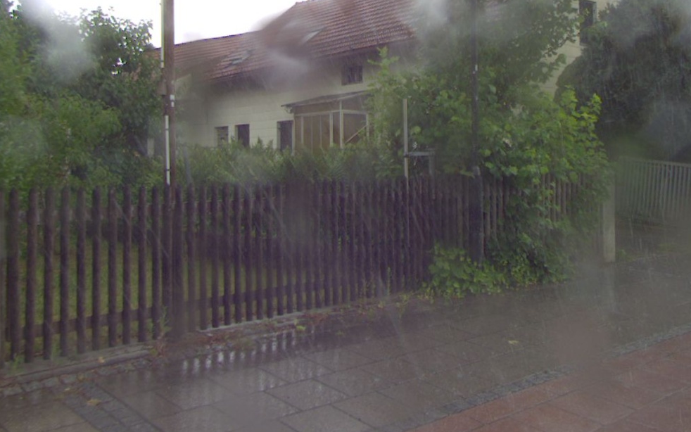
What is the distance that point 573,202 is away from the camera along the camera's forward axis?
26.7 ft

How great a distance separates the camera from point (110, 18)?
11.6 metres

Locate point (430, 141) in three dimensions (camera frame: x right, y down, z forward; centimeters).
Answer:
(89, -77, 743)

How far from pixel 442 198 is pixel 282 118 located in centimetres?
1593

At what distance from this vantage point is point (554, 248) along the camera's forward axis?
305 inches

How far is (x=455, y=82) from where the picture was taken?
8318 millimetres

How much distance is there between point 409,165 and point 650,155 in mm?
7483

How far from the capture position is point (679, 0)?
38.4 ft

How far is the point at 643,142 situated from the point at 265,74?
500 inches

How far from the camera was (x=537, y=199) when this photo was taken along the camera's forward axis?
25.1ft

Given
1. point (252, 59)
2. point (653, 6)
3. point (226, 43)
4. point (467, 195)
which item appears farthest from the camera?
point (226, 43)

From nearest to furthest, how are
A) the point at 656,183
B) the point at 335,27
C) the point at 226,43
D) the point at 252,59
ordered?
the point at 656,183 → the point at 335,27 → the point at 252,59 → the point at 226,43

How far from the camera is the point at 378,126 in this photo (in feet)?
25.5

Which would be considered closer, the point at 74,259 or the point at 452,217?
the point at 452,217

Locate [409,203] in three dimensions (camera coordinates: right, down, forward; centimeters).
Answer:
(57, -11, 636)

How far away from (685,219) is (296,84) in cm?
1242

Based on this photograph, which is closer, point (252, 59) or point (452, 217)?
point (452, 217)

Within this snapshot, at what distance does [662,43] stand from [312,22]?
13761 mm

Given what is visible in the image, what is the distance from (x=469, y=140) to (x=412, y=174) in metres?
0.73

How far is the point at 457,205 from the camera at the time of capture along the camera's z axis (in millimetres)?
6772

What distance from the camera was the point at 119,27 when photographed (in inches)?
422

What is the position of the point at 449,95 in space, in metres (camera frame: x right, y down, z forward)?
(1.11, -1.24, 7.44)

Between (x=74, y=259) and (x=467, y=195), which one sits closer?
(x=467, y=195)
